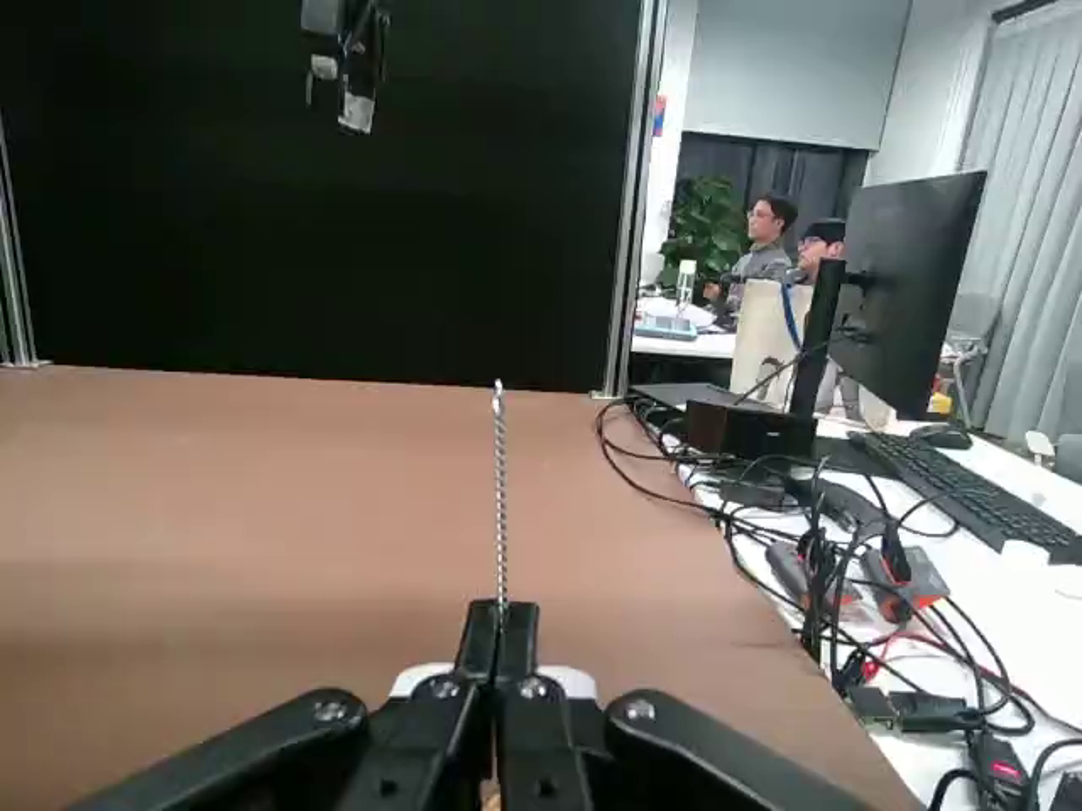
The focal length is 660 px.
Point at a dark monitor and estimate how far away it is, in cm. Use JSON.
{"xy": [913, 279], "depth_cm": 90.5}
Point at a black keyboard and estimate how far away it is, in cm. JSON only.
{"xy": [972, 487], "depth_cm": 96.3}
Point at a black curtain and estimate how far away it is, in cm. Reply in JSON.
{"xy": [340, 254], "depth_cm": 123.7}
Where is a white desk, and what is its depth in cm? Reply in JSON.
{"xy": [998, 592], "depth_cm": 70.4}
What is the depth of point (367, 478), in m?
0.847
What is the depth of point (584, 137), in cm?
121.6
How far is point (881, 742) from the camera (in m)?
0.480
